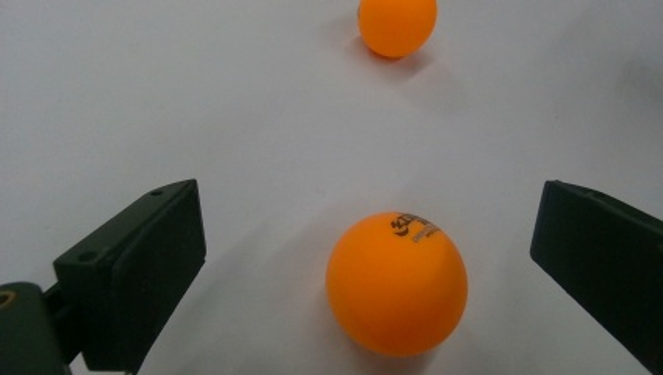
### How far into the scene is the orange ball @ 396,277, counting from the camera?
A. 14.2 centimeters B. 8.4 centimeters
B. 8.4 centimeters

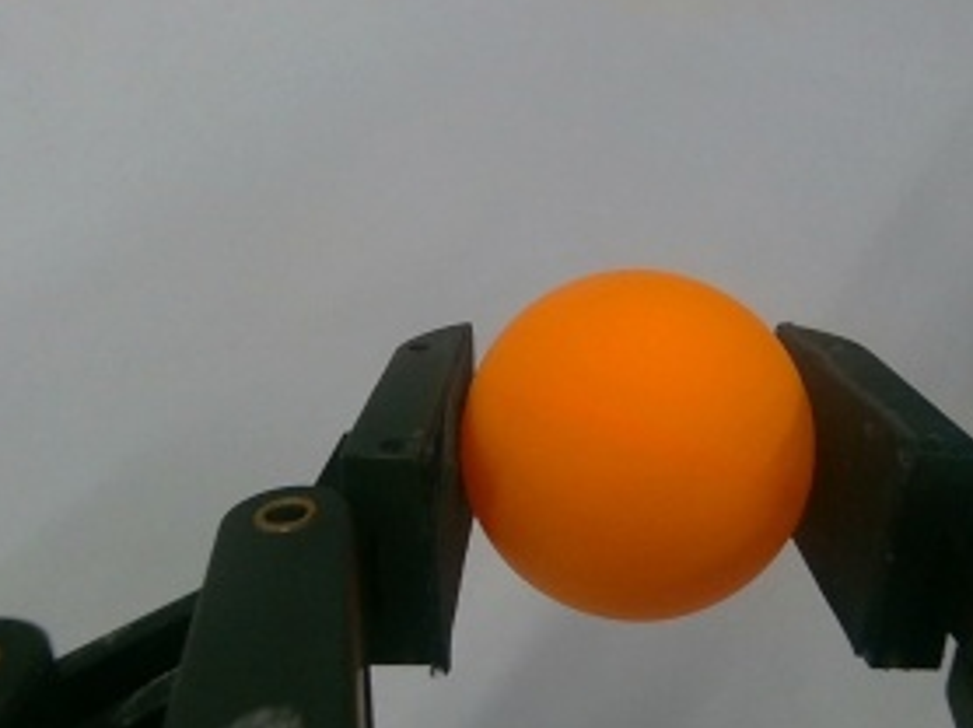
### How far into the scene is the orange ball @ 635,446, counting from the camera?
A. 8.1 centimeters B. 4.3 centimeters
A. 8.1 centimeters

